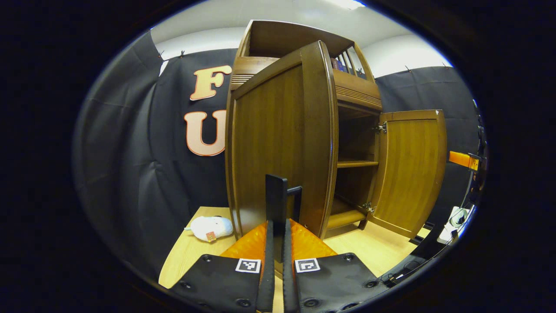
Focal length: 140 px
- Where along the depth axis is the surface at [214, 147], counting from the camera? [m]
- Its depth is about 0.807 m.
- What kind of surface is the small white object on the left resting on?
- A light wooden surface
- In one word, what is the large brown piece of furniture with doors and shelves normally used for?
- Storage
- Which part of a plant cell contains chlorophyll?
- The chloroplasts
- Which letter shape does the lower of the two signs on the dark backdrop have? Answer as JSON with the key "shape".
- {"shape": "U"}
